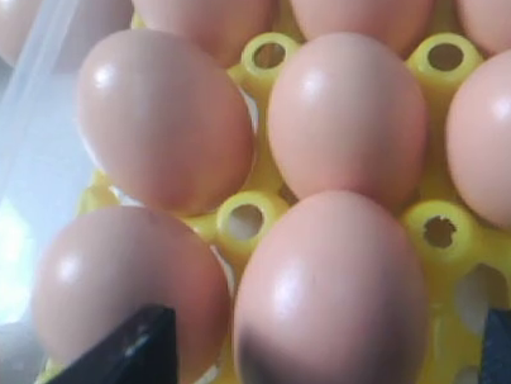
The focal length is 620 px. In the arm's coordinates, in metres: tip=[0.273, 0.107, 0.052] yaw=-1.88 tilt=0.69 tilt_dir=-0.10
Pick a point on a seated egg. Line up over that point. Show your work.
Seated egg: at (332, 320)
Spot straight below the gripper: (333, 351)
Offset right in the picture ≈ 0.001 m
Offset up in the picture ≈ 0.006 m
Picture right, in the arm's axes = (cos(yaw), sin(yaw)) = (cos(-1.88), sin(-1.88)) = (-0.304, -0.953)
Picture up, in the arm's axes = (-sin(yaw), cos(yaw)) = (0.953, -0.304)
Move = offset right × picture right + offset up × picture up = 0.001 × (-0.304, -0.953) + 0.006 × (0.953, -0.304) = (0.005, -0.003) m
Target = tip + move = (0.273, 0.107) + (0.005, -0.003) = (0.278, 0.104) m
Distance to move = √(0.005² + (-0.003)²) = 0.006 m
Lined up before moving (within 0.02 m)? 0.006 < 0.02, so yes
